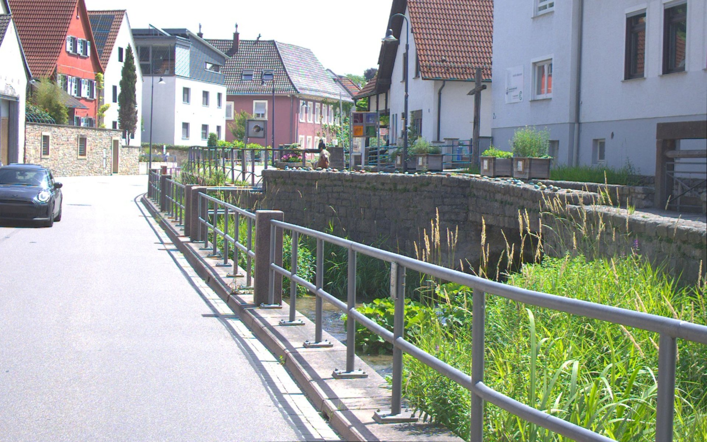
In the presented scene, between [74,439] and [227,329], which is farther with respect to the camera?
[227,329]

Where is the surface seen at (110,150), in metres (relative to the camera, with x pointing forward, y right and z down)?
(77.01, -14.69, -3.97)

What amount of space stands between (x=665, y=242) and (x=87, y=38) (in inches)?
2731

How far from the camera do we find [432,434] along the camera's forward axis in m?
7.50

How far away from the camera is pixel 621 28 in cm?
3532

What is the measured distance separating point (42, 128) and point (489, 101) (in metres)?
29.9

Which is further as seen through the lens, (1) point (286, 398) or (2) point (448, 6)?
(2) point (448, 6)

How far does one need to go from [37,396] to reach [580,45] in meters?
30.8

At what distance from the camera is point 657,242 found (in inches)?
564

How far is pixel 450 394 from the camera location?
297 inches

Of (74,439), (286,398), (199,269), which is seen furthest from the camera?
(199,269)

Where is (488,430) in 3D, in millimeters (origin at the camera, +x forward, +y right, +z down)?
(7180, 784, 1207)

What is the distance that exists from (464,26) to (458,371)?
47186mm

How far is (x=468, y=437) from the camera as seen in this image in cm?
735

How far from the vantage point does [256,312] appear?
14244 mm

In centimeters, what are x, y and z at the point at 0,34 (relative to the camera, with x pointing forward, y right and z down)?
(6151, -1707, -883)

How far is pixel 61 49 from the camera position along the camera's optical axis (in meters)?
77.0

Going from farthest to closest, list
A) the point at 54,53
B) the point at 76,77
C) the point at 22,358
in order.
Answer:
the point at 54,53
the point at 76,77
the point at 22,358

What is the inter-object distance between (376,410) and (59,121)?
65604 mm

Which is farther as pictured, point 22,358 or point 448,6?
point 448,6

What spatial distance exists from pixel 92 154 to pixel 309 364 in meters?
65.9

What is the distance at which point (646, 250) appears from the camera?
1471 centimetres

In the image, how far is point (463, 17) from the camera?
177ft
